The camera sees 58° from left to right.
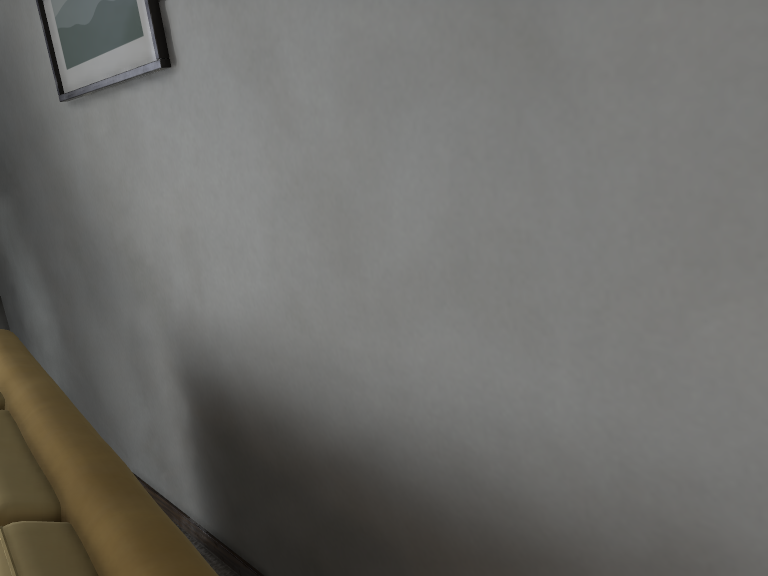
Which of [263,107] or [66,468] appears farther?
[263,107]

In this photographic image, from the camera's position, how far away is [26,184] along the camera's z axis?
9.899 feet

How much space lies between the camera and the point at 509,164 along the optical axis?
3.347 feet

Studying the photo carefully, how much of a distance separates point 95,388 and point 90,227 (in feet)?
2.819

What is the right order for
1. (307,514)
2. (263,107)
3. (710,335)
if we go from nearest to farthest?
(710,335) → (263,107) → (307,514)

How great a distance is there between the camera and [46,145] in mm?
2662

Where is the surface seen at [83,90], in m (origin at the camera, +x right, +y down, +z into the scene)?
(-0.936, -0.615, 2.147)

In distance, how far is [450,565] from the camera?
1.390m

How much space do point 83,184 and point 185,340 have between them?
77.8 centimetres

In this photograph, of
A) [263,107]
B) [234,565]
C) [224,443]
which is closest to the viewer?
[263,107]

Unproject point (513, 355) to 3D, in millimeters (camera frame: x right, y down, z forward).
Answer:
(209, 109, 1113)

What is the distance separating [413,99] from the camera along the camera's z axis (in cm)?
113.3

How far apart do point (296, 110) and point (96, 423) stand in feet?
7.677

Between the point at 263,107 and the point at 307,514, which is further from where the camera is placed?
the point at 307,514

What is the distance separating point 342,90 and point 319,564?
48.75 inches

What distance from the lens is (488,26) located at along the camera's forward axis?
985 mm

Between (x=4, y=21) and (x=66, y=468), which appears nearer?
(x=66, y=468)

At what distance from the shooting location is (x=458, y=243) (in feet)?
3.742

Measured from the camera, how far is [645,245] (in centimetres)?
89.0

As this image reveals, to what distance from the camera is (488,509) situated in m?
1.257

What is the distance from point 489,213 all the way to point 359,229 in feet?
1.090

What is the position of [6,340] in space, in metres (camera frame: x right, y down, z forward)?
(-1.130, 0.157, 2.063)

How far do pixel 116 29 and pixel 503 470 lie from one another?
1.554 meters
